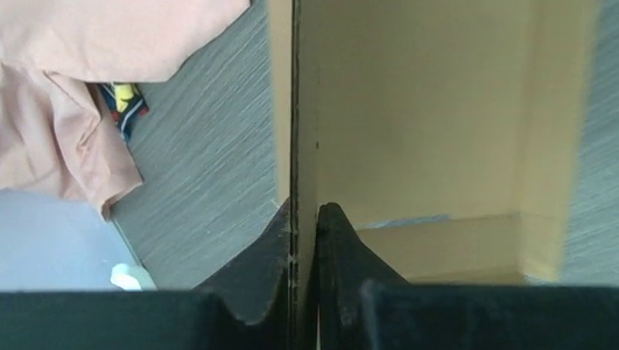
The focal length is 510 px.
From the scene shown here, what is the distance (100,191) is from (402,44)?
386 mm

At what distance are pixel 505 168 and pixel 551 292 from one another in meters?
0.246

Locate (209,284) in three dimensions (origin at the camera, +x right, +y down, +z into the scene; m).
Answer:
(-0.017, 0.018, 0.085)

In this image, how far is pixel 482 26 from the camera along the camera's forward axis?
0.767 feet

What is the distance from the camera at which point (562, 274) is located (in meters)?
0.296

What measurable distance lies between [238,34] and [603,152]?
26.1 cm

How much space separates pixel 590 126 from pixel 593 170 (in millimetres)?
25

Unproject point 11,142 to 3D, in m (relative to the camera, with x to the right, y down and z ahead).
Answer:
(-0.316, -0.034, 0.534)

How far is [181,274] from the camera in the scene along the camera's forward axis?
54.2 cm

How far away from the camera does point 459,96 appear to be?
242 mm

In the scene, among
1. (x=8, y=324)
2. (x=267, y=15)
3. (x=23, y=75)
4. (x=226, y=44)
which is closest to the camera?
(x=8, y=324)

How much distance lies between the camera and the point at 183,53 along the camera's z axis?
404mm

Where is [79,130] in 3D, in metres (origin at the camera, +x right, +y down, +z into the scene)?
(-0.236, -0.046, 0.519)

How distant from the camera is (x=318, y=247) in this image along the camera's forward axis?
0.106 metres

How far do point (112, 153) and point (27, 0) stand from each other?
0.162 m

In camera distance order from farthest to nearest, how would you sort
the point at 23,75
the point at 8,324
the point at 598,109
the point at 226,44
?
1. the point at 23,75
2. the point at 226,44
3. the point at 598,109
4. the point at 8,324

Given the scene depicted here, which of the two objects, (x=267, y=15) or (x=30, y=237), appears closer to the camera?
(x=267, y=15)

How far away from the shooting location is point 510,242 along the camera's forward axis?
0.282 meters

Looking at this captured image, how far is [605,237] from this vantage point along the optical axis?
0.900 feet

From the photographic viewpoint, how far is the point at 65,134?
0.540 m

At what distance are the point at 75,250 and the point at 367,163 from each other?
0.499m

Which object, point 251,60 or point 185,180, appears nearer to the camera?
point 251,60

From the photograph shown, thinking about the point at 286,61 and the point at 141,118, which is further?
the point at 141,118
